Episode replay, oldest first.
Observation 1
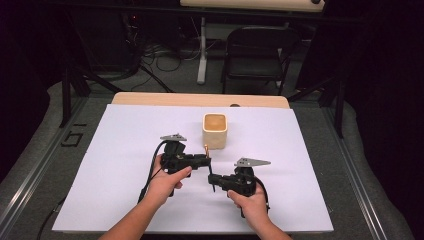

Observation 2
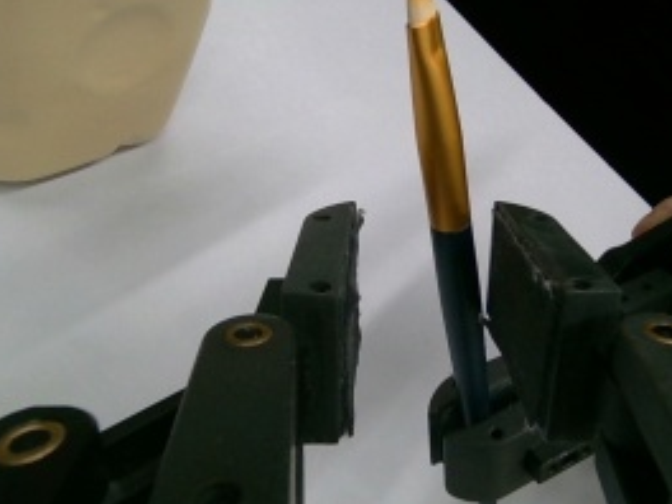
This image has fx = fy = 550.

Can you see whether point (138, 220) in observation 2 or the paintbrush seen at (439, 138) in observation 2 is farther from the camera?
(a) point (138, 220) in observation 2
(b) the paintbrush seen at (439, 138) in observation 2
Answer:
(a) point (138, 220) in observation 2
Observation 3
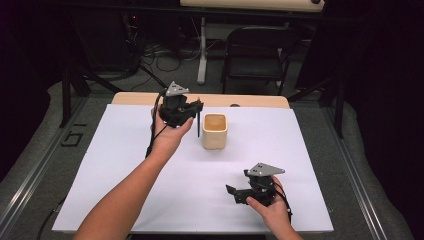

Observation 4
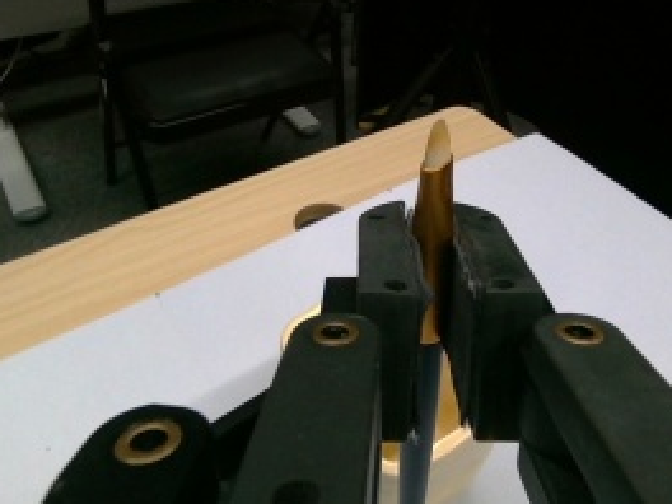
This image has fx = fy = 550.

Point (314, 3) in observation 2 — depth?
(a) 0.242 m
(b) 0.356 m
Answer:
(b) 0.356 m
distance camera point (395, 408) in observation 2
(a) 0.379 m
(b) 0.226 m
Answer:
(b) 0.226 m
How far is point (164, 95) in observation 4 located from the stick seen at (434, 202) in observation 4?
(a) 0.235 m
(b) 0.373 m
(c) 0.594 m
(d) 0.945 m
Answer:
(d) 0.945 m
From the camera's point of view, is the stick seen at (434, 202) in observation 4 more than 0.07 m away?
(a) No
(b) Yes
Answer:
(b) Yes
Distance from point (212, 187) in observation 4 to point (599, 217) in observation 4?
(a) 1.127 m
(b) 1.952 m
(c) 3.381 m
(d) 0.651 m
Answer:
(a) 1.127 m
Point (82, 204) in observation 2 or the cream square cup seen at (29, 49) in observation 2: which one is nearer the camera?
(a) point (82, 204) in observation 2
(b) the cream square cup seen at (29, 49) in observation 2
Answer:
(b) the cream square cup seen at (29, 49) in observation 2
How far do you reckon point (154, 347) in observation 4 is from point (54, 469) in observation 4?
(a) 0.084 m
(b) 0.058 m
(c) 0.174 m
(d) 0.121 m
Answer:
(a) 0.084 m
